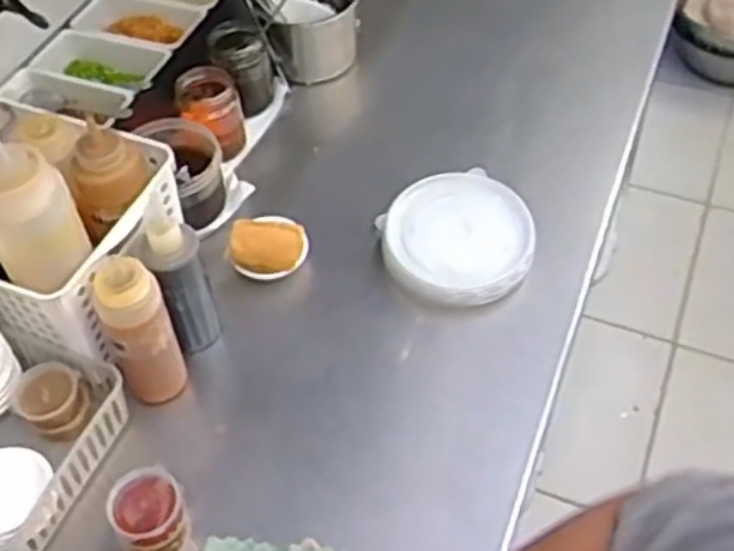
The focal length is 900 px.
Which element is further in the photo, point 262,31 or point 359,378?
point 262,31

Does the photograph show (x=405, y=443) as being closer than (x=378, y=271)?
Yes

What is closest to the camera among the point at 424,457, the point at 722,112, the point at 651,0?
the point at 424,457

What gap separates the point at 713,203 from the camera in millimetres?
1966

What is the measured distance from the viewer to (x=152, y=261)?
71.3 centimetres

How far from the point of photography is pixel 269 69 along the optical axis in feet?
3.204

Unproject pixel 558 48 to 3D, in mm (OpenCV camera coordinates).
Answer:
(244, -289, 1141)

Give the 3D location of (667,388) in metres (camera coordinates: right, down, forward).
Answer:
(0.562, 0.211, 1.708)

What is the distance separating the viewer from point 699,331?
1.753 m

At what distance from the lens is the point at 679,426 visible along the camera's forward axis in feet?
5.516

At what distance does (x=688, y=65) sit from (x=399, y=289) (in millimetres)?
1597

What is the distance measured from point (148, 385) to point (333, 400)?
0.154 meters

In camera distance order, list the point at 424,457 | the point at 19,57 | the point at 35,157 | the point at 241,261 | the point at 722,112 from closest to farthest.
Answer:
the point at 35,157
the point at 424,457
the point at 241,261
the point at 19,57
the point at 722,112

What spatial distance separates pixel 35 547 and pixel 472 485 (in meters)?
0.335

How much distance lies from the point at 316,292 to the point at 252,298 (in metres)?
0.060

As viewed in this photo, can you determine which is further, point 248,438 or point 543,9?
point 543,9

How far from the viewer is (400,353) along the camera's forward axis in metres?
0.788

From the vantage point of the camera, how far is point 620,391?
1.683 metres

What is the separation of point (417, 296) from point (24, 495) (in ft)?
1.204

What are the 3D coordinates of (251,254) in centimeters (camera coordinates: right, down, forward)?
(-10.4, -1.9, 80.6)

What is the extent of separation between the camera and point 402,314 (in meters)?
0.818

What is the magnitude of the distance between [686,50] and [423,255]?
1.602 m

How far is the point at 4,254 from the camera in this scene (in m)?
0.661
